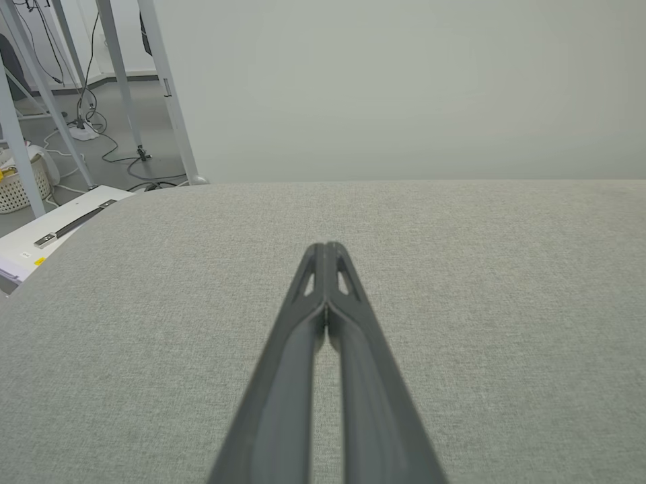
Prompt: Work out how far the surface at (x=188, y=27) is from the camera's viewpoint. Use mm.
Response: 513 mm

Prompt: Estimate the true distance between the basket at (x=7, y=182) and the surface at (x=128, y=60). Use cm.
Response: 174.3 cm

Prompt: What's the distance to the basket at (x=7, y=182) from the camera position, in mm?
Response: 924 mm

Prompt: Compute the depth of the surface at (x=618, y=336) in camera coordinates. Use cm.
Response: 23.3 cm

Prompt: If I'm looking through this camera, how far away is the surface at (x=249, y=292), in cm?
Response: 27.2 cm

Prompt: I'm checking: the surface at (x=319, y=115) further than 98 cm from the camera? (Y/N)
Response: N

